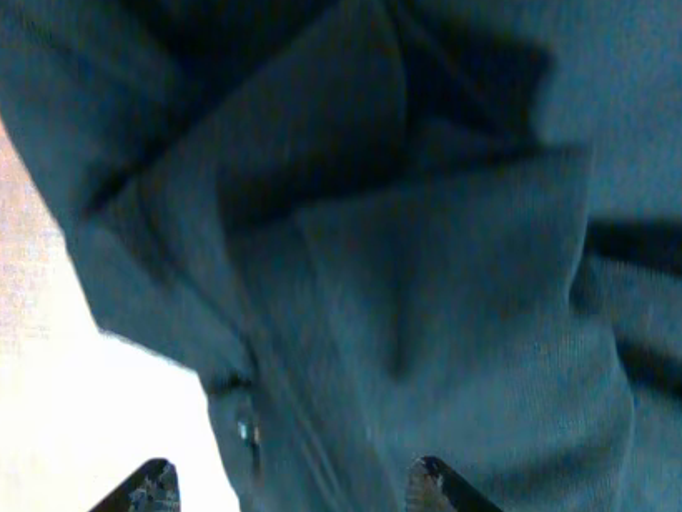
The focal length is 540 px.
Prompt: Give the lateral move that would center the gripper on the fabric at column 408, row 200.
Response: Just about 0.9 in right.

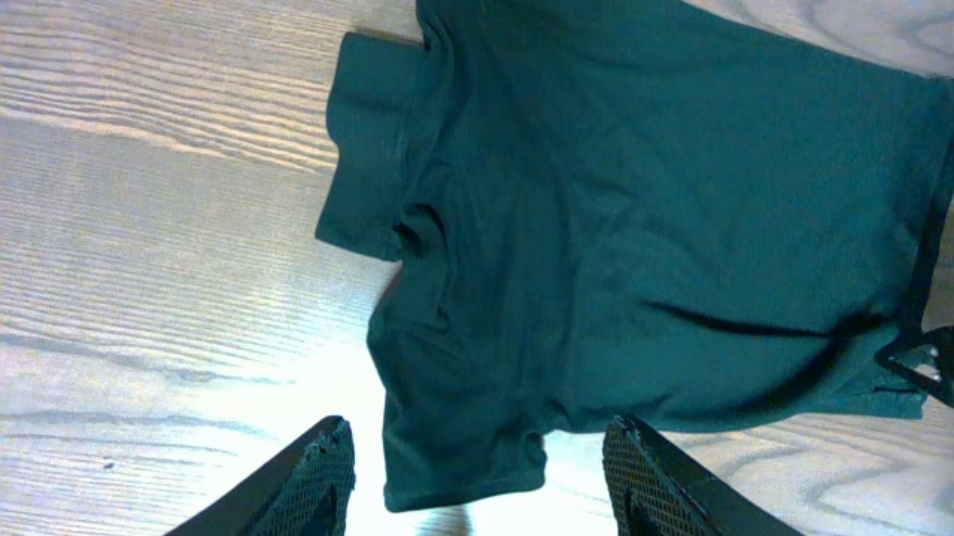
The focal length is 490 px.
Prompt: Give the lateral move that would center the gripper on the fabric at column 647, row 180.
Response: Just about 6.2 in right.

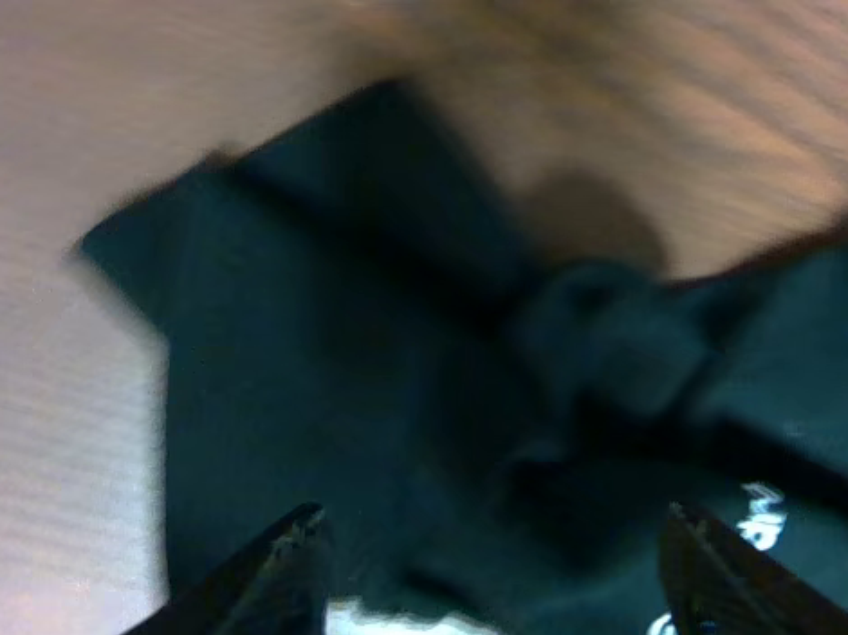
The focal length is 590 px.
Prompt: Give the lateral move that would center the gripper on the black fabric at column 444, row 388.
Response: Just about 0.6 in left.

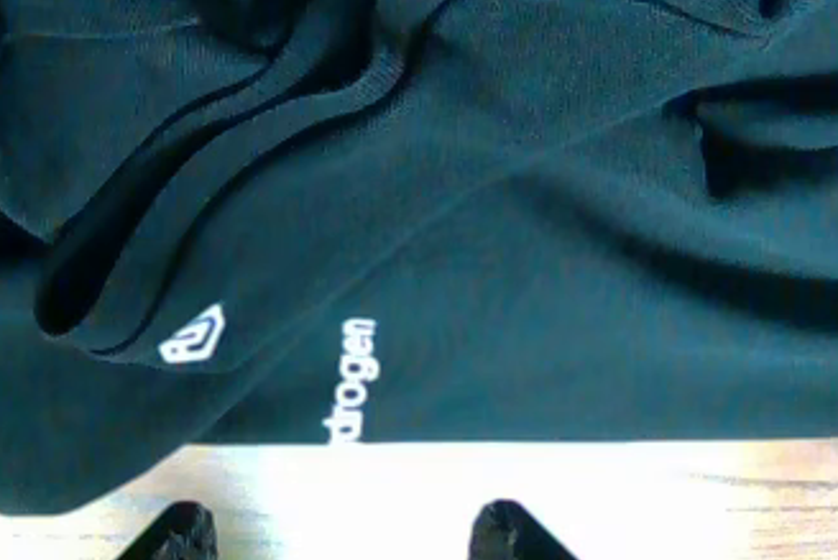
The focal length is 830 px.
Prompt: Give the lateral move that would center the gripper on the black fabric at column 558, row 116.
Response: Just about 1.9 in right.

